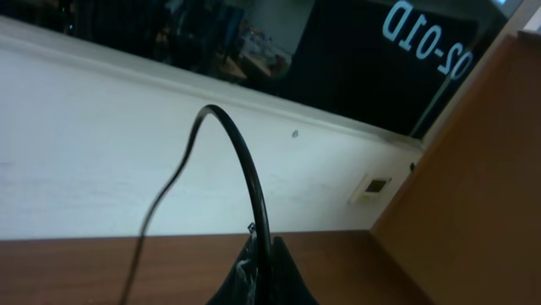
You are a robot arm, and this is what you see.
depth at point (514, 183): 73.0 cm
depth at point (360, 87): 80.3 cm
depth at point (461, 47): 86.1 cm
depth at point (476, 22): 82.7 cm
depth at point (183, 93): 50.0 cm
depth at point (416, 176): 98.6 cm
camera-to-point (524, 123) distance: 73.4 cm
